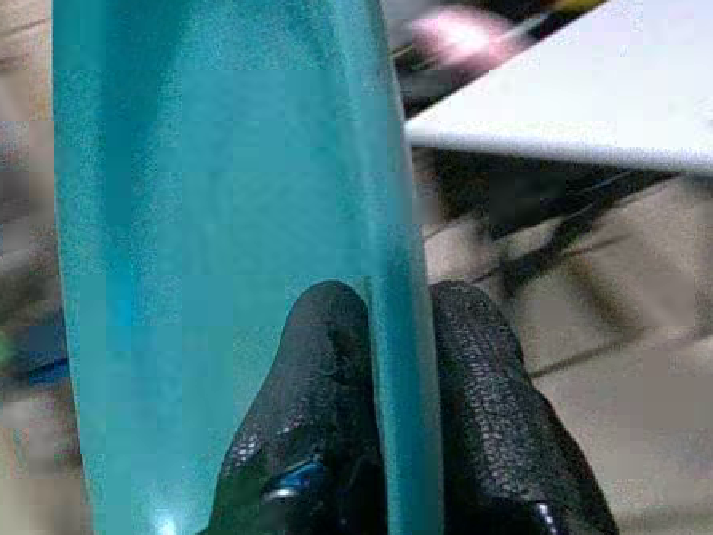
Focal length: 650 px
Find the depth of the surface at (173,460). Roughly is fine.
186 mm from the camera.

Does the surface at (141,481) appear deeper in the image than the surface at (494,468)?
Yes

what depth is the surface at (603,505) at
Roughly is fine.
Maybe 66 mm.

Give me the direct distance from the surface at (494,468) to the surface at (603,505). Roughly is fine.
Around 13 mm.

What's the range from the camera to the surface at (189,467)? Roughly is fine.
Somewhere near 182 mm.

If I'm looking through this camera, how far away is the surface at (274,158)? Roughly is fine.
I'd estimate 120 mm.

